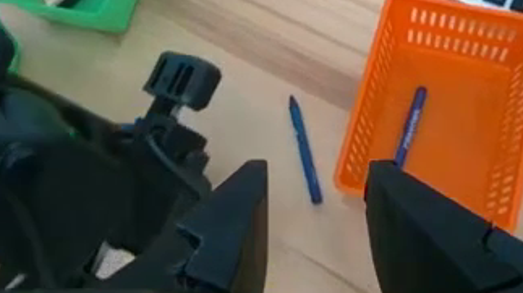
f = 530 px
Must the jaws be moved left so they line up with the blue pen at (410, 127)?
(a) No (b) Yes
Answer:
a
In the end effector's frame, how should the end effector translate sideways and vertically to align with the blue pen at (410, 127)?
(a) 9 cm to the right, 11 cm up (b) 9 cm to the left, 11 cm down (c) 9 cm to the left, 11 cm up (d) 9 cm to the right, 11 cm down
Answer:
d
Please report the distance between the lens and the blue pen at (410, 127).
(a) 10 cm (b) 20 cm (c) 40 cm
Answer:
c
